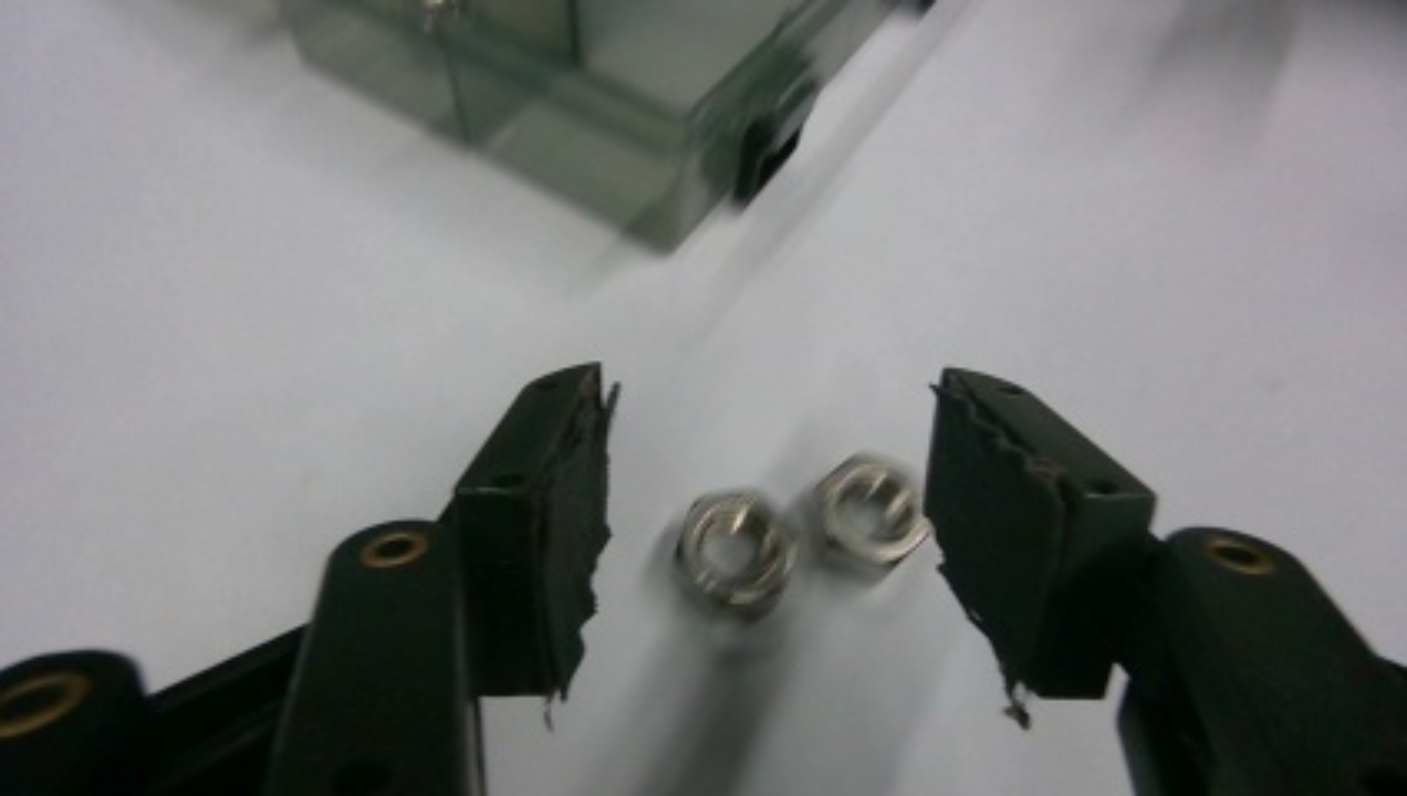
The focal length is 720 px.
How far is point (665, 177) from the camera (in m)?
0.158
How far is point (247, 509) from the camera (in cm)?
13.7
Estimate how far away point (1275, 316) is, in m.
0.187
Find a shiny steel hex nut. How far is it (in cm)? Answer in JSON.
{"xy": [867, 489], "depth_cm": 14.4}
